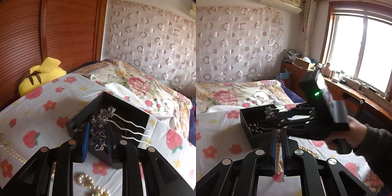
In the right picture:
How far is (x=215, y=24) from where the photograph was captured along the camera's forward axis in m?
1.13

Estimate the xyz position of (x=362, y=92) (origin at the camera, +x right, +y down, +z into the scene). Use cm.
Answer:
(107.0, -9.2, 142.7)

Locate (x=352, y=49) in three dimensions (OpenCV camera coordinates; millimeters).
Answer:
(1098, -888, 1627)

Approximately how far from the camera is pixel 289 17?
1.92 m

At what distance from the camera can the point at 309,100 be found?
16.7 centimetres

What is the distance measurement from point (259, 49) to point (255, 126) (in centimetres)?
199.0

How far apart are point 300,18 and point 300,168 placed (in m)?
2.84

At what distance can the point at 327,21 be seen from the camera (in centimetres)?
172.5

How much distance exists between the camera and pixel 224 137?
0.834 ft

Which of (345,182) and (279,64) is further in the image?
(279,64)

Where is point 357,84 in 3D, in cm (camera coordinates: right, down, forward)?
(103.6, -22.2, 150.1)

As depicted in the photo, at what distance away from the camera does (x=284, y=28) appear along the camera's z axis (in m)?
2.00

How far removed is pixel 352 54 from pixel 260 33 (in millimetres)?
1765

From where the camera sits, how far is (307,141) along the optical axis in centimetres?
34.1

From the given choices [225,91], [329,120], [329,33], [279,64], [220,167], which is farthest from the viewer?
[279,64]

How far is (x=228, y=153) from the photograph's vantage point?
215 mm

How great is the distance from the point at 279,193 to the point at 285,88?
132.7 cm

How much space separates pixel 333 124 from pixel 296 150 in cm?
11.0

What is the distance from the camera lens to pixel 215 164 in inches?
6.71

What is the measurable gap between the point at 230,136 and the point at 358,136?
0.34m

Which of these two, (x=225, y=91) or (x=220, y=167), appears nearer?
(x=220, y=167)

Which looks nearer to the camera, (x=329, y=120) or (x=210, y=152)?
(x=329, y=120)

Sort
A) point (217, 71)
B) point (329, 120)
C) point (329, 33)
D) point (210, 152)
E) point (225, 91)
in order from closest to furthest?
point (329, 120)
point (210, 152)
point (225, 91)
point (217, 71)
point (329, 33)
